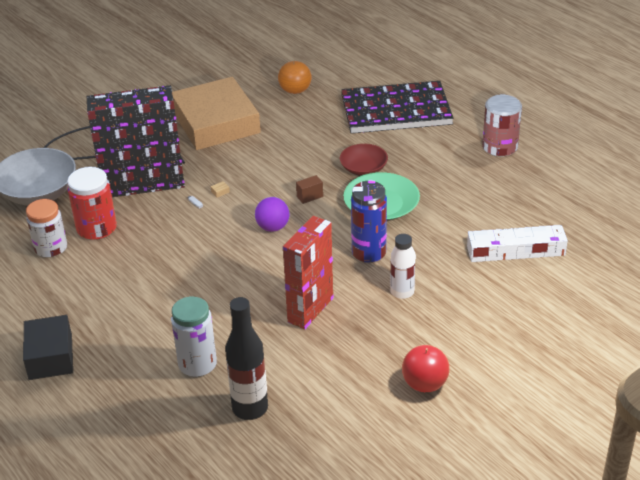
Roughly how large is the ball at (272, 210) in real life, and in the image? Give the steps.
Actual span ≈ 6.5 cm
Opposite edges: (272, 197), (272, 231)
Span in pixels = 231 - 197 = 34 px
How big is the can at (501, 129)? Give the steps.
Actual span ≈ 12.5 cm
Opposite edges: (499, 156), (504, 95)
Span in pixels = √((504 - 499)² + (156 - 95)²) = 61 px
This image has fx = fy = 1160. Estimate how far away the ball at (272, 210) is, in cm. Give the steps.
Depth = focal length · actual span / span in pixels = 1160 · 6.5 / 34 = 221.8 cm
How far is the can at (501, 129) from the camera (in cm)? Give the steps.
Depth = focal length · actual span / span in pixels = 1160 · 12.5 / 61 = 237.7 cm
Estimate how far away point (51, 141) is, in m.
2.487
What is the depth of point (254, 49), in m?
2.763
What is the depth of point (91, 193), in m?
2.165
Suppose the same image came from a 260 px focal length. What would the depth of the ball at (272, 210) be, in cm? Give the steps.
Depth = focal length · actual span / span in pixels = 260 · 6.5 / 34 = 49.7 cm
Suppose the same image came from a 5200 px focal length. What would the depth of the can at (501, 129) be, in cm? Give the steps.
Depth = focal length · actual span / span in pixels = 5200 · 12.5 / 61 = 1065.6 cm
